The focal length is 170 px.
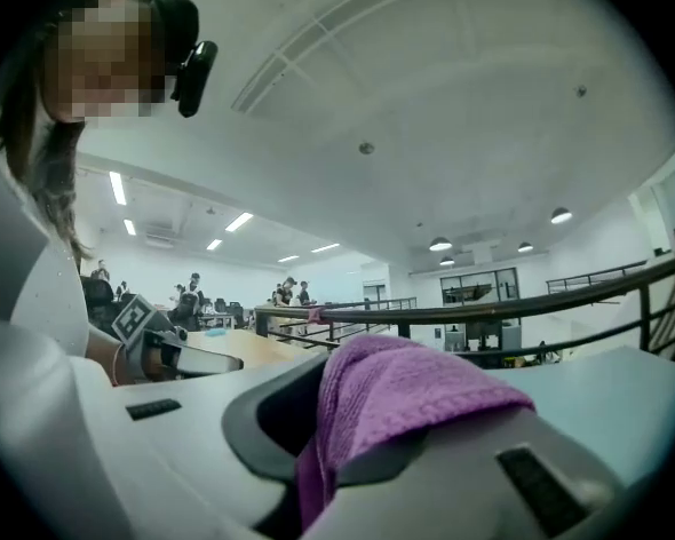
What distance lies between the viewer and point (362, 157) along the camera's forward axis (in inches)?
102.82

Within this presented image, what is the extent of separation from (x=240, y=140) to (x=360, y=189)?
238.1 cm

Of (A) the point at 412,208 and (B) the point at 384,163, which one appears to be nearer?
(B) the point at 384,163

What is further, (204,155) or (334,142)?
(334,142)

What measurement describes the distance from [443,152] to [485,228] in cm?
345.7

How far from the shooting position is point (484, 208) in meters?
3.533

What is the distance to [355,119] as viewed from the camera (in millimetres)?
1969

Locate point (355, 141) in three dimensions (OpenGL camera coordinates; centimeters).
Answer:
(29.6, 200.8, -232.6)

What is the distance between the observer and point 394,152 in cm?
248.3

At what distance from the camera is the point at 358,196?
3407 mm

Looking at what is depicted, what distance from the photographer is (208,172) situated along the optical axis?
1391 mm

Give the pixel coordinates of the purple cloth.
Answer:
(405,407)

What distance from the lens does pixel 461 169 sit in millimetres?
2626

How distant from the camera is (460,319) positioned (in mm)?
726

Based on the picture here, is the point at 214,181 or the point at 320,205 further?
the point at 320,205

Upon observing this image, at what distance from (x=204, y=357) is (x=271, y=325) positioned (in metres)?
1.801

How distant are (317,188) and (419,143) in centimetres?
181.7

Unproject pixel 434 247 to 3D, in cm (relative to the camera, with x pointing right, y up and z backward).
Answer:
(213.9, 48.5, -355.3)
